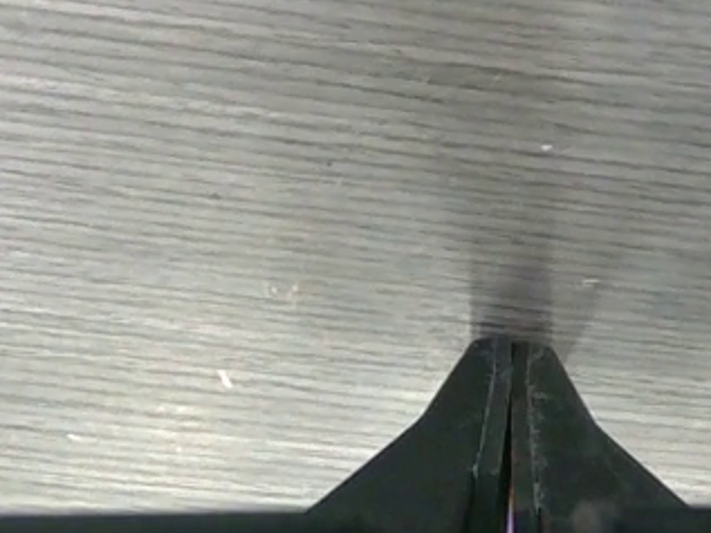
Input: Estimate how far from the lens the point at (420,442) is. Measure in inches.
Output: The depth of the point at (420,442) is 4.0 in.
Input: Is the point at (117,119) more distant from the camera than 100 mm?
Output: yes
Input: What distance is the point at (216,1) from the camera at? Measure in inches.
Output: Along the camera's viewing axis, the point at (216,1) is 4.7 in out.
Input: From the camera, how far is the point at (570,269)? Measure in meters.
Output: The point at (570,269) has a depth from the camera of 0.136 m.
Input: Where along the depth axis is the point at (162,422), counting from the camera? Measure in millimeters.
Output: The point at (162,422) lies at roughly 170 mm from the camera.
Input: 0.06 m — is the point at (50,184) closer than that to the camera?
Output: no
